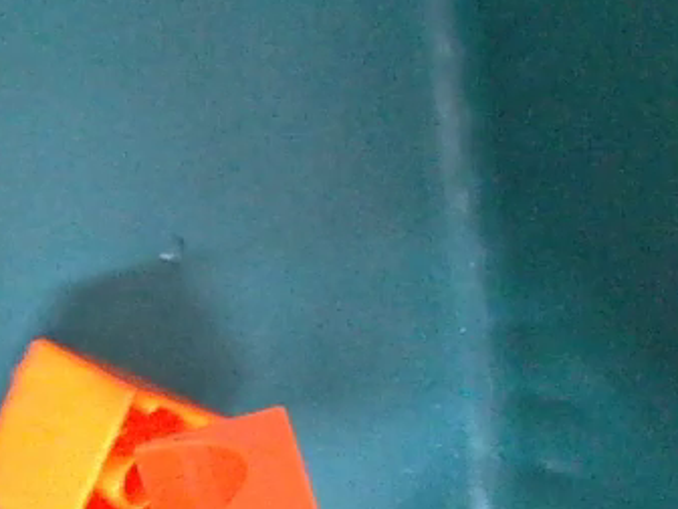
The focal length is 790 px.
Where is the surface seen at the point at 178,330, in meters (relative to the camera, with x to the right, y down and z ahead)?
(-0.034, 0.016, 0.164)

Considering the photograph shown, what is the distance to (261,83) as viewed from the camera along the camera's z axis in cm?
17.3

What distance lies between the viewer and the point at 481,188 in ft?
0.595

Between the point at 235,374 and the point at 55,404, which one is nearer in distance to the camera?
the point at 55,404

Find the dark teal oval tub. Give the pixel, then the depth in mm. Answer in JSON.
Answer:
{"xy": [208, 61], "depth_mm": 170}

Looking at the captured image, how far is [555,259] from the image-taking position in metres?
0.164

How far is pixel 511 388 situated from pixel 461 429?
0.048 ft

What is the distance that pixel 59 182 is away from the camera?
0.159 m

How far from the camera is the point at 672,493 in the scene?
0.455ft

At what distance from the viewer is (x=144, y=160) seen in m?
0.164

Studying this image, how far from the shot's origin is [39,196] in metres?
0.158

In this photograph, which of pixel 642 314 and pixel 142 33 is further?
pixel 142 33

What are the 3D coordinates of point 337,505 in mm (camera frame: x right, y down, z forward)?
(0, 56, 172)

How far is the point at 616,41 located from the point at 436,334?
70 mm

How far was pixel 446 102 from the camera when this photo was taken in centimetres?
18.4

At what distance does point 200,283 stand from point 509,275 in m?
0.067

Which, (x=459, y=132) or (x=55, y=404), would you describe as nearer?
(x=55, y=404)

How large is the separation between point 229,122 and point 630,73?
0.079 metres
